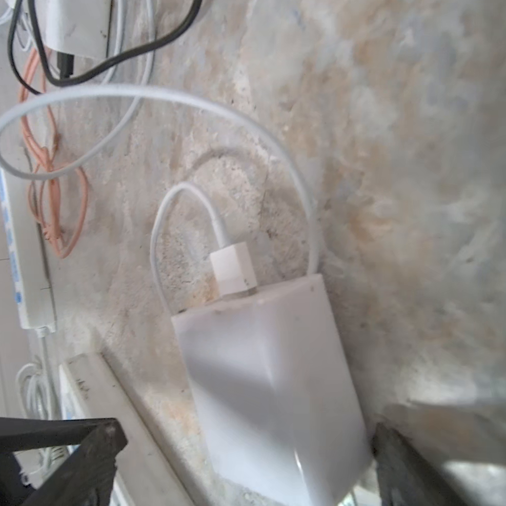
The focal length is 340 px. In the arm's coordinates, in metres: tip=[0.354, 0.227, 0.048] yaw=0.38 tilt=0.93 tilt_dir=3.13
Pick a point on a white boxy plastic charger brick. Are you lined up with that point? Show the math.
White boxy plastic charger brick: at (269, 388)
Where the gripper would land if it went straight down: (245, 445)
Error right in the image ~ 0.009 m
Error up in the image ~ 0.020 m
Image right, in the arm's axes = (cos(yaw), sin(yaw)) = (cos(0.38), sin(0.38)) = (0.929, 0.371)
Image up, in the arm's axes = (-sin(yaw), cos(yaw)) = (-0.371, 0.929)
Move = error right * image right + error up * image up = 0.009 * (0.929, 0.371) + 0.020 * (-0.371, 0.929) = (0.001, 0.022) m
Goal = tip + move = (0.354, 0.227) + (0.001, 0.022) = (0.355, 0.249) m
Length of the move = sqrt(0.001**2 + 0.022**2) = 0.022 m
Lined up (within 0.02 m)? 0.022 >= 0.02, so no
